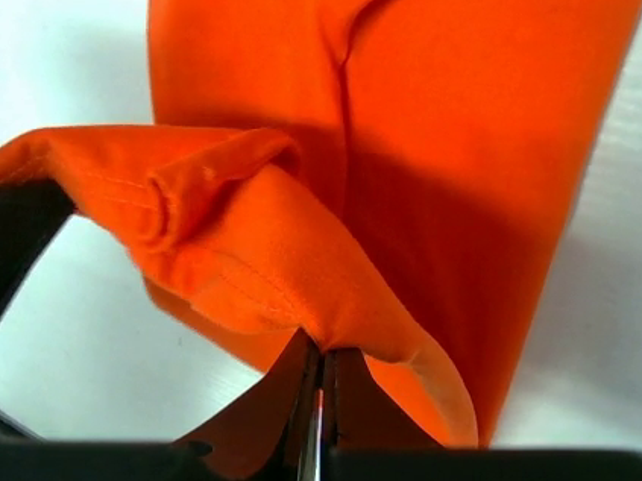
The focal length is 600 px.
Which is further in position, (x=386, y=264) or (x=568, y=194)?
(x=386, y=264)

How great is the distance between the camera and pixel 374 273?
0.149m

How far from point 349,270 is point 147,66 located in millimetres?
194

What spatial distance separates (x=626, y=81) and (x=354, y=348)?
126mm

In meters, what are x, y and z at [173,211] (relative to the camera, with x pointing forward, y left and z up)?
(0.175, 0.042, 0.008)

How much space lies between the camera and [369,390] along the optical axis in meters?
0.097

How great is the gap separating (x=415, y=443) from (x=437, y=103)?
157 mm

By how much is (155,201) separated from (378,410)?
0.114m

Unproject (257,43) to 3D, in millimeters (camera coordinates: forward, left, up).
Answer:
(239, 25, 77)

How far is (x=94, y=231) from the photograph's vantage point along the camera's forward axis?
37.2cm

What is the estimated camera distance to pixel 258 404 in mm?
91

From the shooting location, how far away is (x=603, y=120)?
0.614 feet

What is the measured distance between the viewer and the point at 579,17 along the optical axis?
0.573ft

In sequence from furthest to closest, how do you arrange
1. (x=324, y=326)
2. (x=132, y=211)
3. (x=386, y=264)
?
(x=386, y=264) → (x=132, y=211) → (x=324, y=326)

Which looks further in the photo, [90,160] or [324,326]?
[90,160]

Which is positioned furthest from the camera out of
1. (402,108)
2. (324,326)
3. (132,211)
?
(402,108)

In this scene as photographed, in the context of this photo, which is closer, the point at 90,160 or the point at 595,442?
the point at 90,160

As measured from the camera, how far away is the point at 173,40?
0.857 ft

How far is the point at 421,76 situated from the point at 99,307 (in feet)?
0.948

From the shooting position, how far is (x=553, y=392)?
23.6 centimetres

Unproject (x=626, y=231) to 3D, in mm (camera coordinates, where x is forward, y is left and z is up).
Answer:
(196, -104, 3)

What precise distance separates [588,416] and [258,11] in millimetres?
206

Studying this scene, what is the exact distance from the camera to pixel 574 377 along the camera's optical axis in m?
0.228
